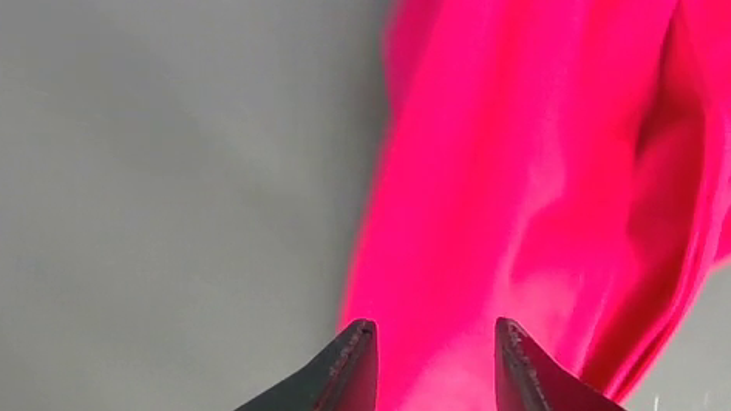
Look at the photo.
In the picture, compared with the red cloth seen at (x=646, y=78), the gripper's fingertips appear lower.
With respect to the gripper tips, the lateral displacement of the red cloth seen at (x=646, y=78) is 5.8 centimetres right.
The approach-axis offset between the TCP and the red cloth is 6.4 centimetres.
